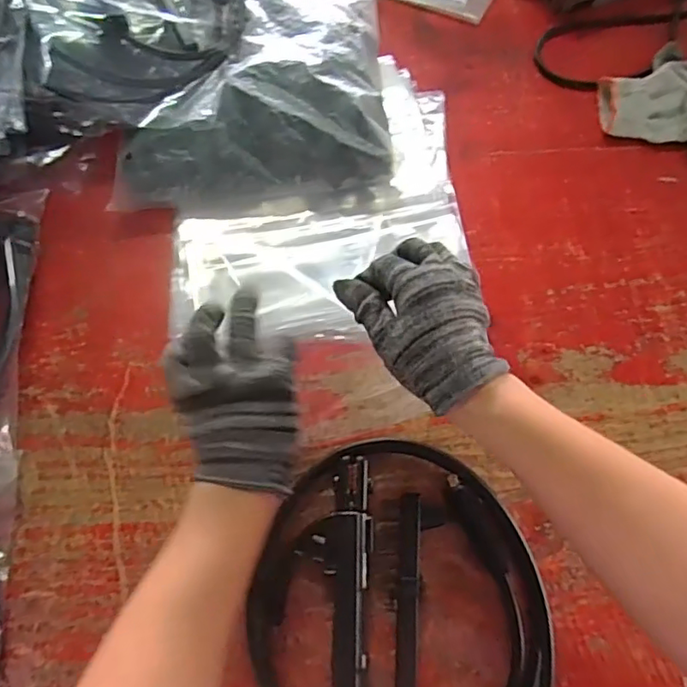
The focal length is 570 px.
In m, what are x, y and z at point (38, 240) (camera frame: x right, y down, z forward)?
(-0.296, -0.101, 0.557)

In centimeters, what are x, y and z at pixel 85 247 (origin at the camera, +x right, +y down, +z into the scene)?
(-25.2, -9.5, 56.0)

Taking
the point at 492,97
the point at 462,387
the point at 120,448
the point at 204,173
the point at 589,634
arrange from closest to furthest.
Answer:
the point at 462,387 → the point at 589,634 → the point at 120,448 → the point at 204,173 → the point at 492,97

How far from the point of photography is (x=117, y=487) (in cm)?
48.1

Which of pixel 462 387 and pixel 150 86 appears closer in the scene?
pixel 462 387

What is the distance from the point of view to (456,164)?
59.3cm

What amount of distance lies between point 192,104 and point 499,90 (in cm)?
34.3

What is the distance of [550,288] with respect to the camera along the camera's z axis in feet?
1.784

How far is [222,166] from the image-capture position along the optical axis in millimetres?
549

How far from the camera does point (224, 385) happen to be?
367 millimetres

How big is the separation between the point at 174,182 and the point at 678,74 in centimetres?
55.2

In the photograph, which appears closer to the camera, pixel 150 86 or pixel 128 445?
pixel 128 445

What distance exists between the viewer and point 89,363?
0.522 metres

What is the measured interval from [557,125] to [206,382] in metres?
0.489

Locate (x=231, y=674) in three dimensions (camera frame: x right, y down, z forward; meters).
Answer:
(-0.081, 0.240, 0.430)

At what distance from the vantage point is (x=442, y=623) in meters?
0.445

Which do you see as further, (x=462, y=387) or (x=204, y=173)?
(x=204, y=173)

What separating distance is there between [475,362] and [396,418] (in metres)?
0.168

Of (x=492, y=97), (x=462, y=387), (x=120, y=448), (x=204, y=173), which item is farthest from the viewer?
(x=492, y=97)

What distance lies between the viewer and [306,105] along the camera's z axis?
0.554 metres

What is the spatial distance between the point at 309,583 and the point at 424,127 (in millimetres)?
468

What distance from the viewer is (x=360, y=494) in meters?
0.452

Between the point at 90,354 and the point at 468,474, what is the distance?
1.149 ft
